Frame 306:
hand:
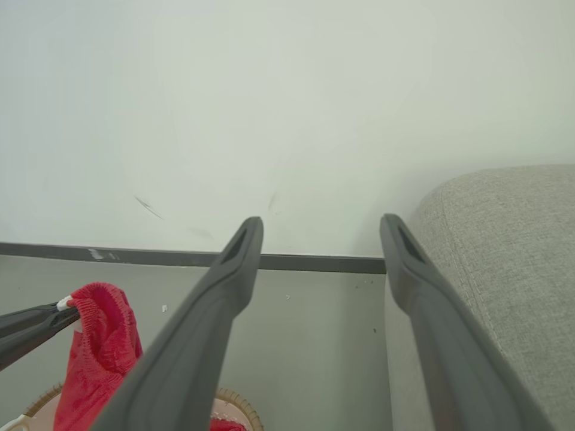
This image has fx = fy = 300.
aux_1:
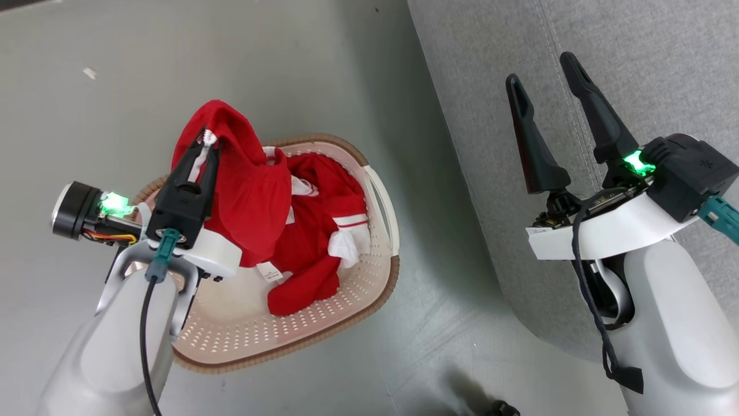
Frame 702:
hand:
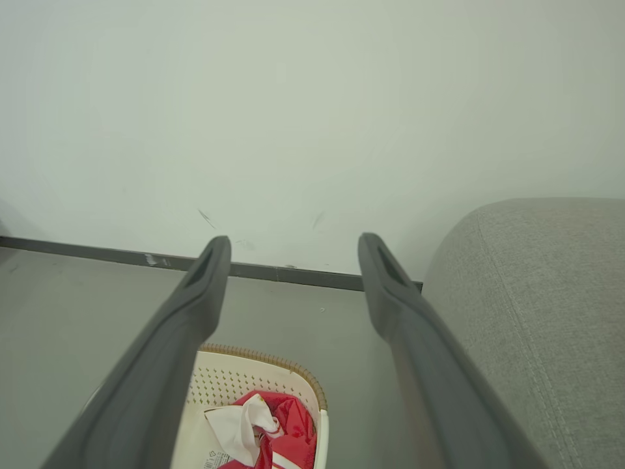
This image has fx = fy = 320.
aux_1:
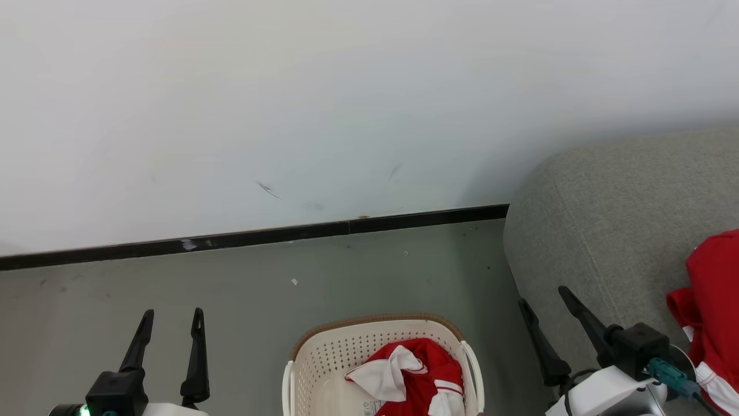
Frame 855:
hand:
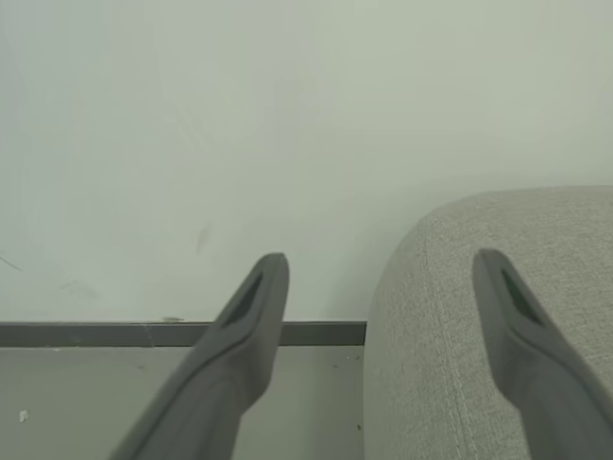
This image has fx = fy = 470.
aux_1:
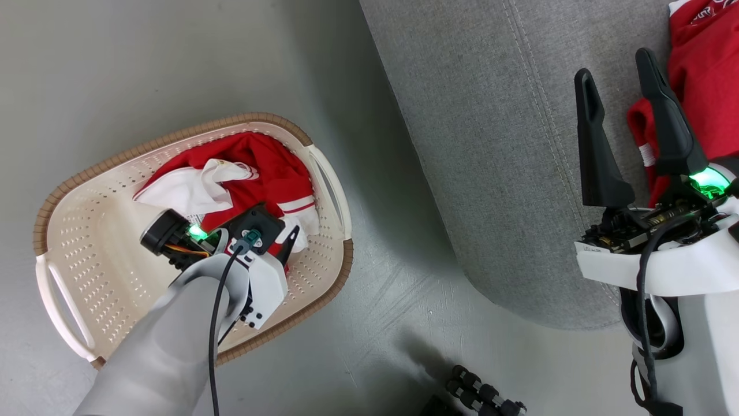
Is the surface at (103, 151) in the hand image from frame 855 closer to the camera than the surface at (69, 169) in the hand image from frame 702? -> yep
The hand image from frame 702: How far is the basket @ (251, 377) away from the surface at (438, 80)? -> about 50.1 cm
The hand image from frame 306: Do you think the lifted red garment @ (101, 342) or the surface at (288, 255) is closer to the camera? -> the lifted red garment @ (101, 342)
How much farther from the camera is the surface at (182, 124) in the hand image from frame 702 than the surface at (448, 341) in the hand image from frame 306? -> 51.0 cm
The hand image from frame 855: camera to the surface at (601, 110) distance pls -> about 41.3 cm
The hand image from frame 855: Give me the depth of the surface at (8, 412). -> about 59.3 cm
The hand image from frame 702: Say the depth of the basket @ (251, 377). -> about 47.2 cm
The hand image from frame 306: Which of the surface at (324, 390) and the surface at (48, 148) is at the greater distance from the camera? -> the surface at (48, 148)
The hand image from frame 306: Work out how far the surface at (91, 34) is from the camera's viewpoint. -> about 39.1 cm
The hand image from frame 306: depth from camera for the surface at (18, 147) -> about 54.6 cm
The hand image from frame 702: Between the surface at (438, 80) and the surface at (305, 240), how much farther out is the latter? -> about 21.9 cm
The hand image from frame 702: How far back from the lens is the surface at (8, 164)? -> about 71.0 cm
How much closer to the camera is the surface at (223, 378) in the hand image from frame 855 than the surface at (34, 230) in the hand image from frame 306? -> 62.6 cm
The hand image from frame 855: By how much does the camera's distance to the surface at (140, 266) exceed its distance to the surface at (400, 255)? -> about 24.3 cm
